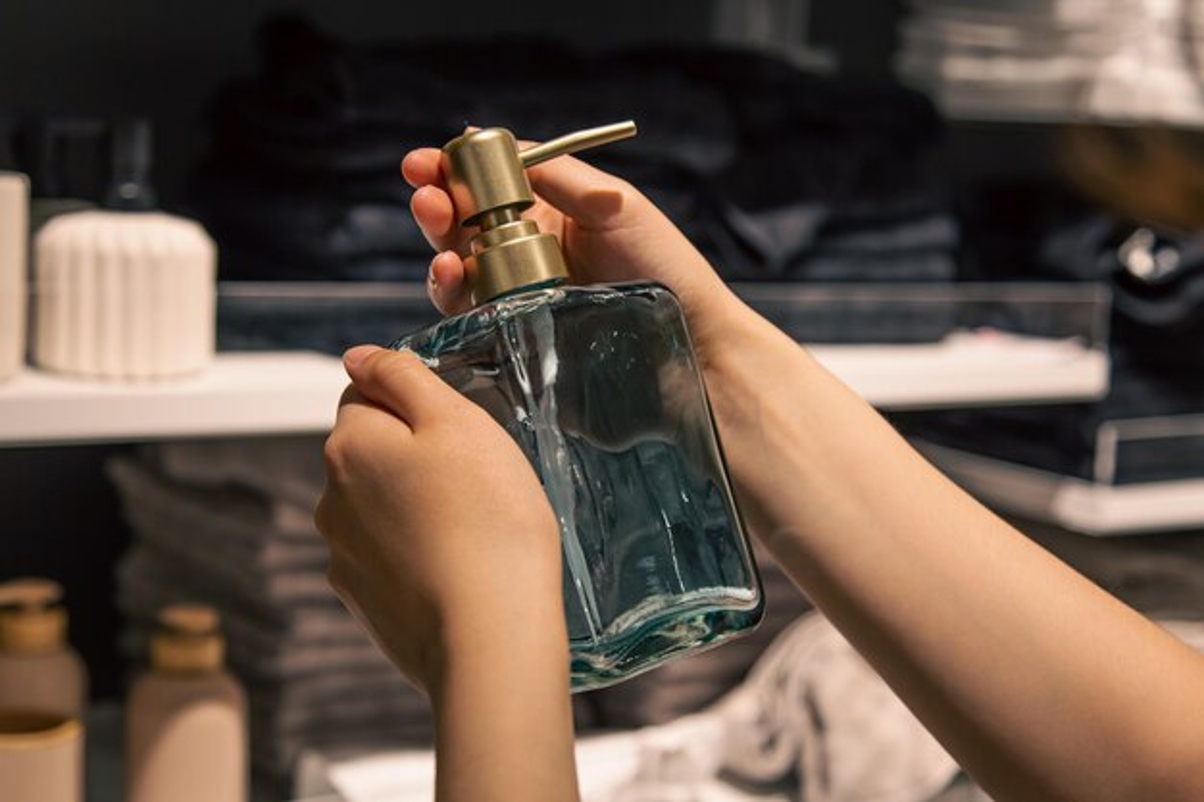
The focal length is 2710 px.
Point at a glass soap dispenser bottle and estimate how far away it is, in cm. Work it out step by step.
Pixel: (597, 424)
Opposite edges: (474, 131), (693, 651)
Apparent size = sqrt((693 - 474)**2 + (651 - 131)**2) = 564 px
True size ~ 17.5 cm
Depth = focal length * true size / apparent size = 2710 * 17.5 / 564 = 84.1 cm
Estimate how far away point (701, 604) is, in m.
0.844
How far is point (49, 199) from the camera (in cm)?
106.1
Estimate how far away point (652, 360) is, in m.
0.855
